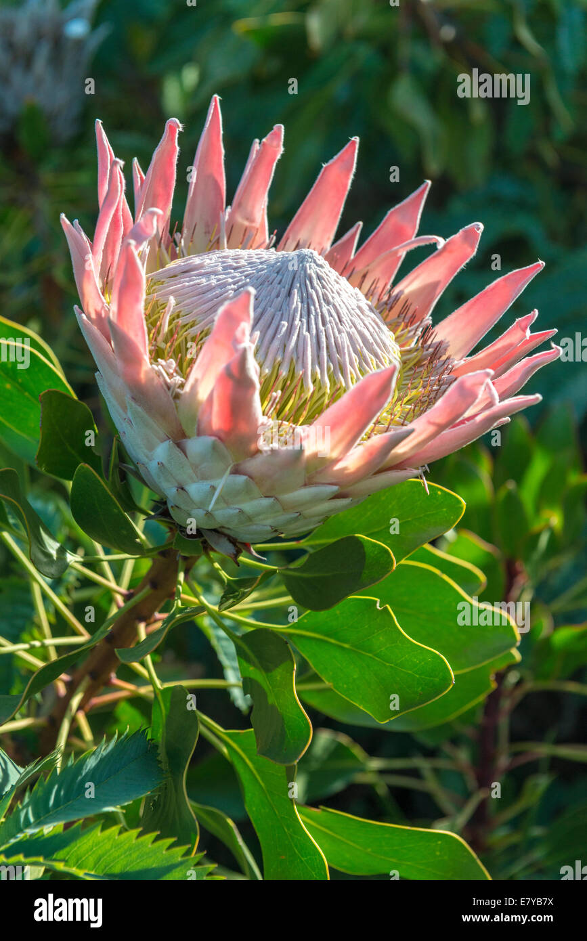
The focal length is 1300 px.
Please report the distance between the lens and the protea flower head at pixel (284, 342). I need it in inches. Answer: 16.7
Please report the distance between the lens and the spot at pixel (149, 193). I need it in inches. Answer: 17.4
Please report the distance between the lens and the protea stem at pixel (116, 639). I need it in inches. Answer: 18.1
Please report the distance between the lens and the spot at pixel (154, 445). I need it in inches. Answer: 15.5
